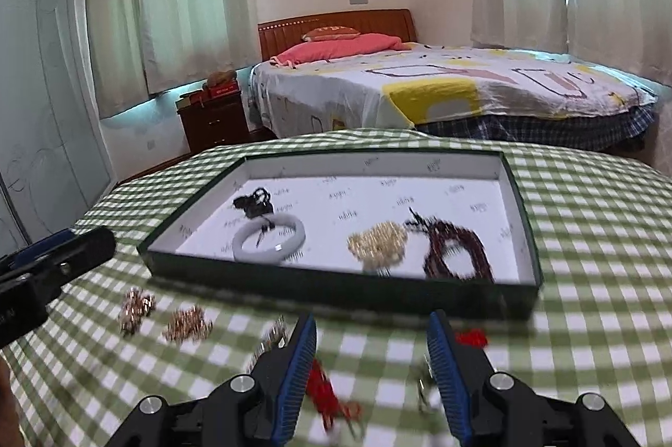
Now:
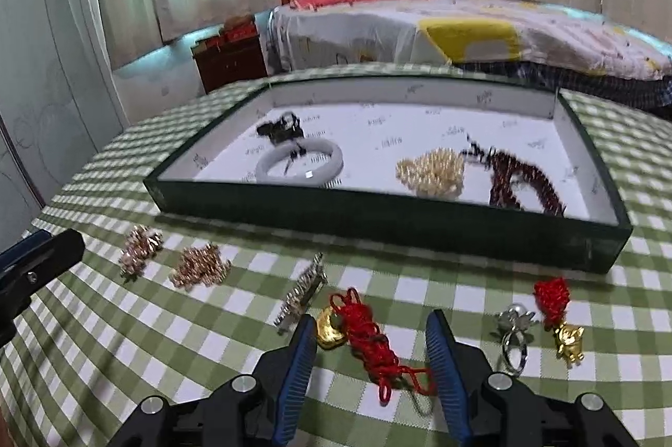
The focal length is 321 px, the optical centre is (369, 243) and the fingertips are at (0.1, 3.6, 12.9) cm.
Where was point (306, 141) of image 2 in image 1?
[274, 217]
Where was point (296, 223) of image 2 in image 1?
[264, 289]
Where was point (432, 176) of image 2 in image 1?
[374, 250]
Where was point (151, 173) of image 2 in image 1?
[142, 242]
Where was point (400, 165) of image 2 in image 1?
[351, 239]
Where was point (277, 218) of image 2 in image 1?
[249, 284]
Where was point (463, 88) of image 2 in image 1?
[414, 158]
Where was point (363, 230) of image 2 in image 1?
[318, 295]
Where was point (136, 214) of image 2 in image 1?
[131, 276]
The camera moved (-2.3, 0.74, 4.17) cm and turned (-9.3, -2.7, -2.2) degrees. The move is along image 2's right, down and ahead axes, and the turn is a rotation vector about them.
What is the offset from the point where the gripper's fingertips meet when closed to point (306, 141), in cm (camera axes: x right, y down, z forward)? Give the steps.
Same point in image 1: (274, 217)
Lens distortion: too large to triangulate
Estimated depth ≈ 25.8 cm
Right of the camera ≈ -5.3 cm
Down from the camera ≈ -8.6 cm
From the fingertips = (right, down, depth) - fingertips = (-5.3, -8.6, 25.8) - (0.1, 3.6, 12.9) = (-5.4, -12.2, 12.9) cm
Is that point where the fingertips would close? no
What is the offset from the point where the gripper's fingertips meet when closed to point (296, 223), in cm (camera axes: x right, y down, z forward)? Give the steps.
Same point in image 1: (264, 289)
Lens distortion: too large to triangulate
Estimated depth ≈ 18.8 cm
Right of the camera = (x - centre x) · depth / focal length = (296 - 369) · 18.8 / 321 = -4.3 cm
Down from the camera = (y - centre y) · depth / focal length = (223 - 243) · 18.8 / 321 = -1.2 cm
From the fingertips = (right, down, depth) - fingertips = (-4.3, -1.2, 18.8) - (0.1, 3.6, 12.9) = (-4.4, -4.8, 5.9) cm
Is that point where the fingertips would close? no
